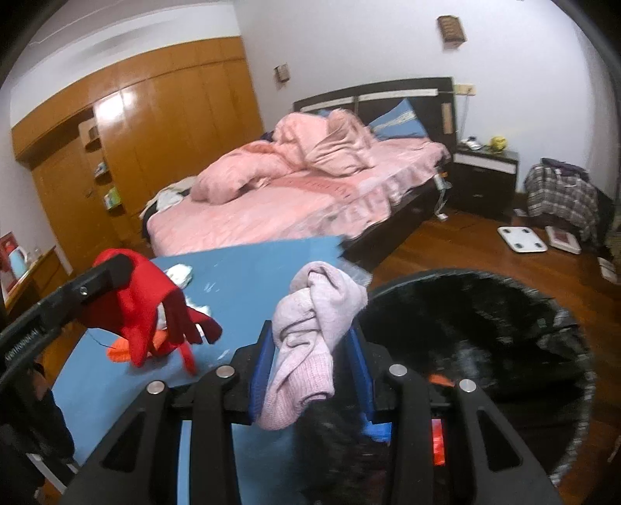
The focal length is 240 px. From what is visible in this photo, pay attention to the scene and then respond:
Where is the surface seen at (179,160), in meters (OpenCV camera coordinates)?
(-1.731, -1.389, 2.590)

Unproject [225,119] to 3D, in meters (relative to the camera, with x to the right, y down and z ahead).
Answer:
(-1.222, -2.099, 2.801)

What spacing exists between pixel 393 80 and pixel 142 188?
3054mm

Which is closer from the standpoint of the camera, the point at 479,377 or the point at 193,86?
the point at 479,377

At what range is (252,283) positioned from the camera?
406 millimetres

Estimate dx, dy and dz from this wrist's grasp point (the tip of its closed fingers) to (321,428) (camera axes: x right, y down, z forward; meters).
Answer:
(0.008, 0.099, 0.036)

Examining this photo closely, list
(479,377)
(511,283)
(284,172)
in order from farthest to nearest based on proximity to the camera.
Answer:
1. (284,172)
2. (479,377)
3. (511,283)

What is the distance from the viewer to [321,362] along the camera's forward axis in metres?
0.090

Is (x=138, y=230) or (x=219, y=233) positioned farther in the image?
(x=138, y=230)

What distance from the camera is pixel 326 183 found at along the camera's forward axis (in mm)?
1004

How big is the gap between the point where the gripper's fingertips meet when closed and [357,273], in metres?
0.422

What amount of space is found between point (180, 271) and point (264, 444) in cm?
36.5

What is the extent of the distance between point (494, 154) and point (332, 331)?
1.726m

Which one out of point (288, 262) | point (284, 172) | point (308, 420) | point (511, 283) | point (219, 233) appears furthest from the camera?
point (284, 172)

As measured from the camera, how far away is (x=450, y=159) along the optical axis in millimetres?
1391

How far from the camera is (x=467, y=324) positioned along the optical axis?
0.978 feet

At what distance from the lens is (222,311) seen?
1.181 feet

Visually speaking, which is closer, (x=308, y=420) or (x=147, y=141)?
(x=308, y=420)

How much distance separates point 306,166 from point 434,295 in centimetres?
112.9

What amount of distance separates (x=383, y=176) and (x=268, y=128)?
2890 mm

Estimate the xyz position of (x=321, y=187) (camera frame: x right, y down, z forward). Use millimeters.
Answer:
(44, -329, 967)

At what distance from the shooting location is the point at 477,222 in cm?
132.3

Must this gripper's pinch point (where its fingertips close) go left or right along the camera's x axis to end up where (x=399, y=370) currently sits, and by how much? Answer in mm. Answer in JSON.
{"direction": "right", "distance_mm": 30}

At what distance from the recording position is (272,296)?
367 millimetres

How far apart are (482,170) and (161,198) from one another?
2.257 metres

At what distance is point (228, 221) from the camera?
84.2 centimetres

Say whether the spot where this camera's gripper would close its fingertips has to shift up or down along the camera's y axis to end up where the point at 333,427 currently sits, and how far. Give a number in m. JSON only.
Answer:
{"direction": "down", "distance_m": 0.101}
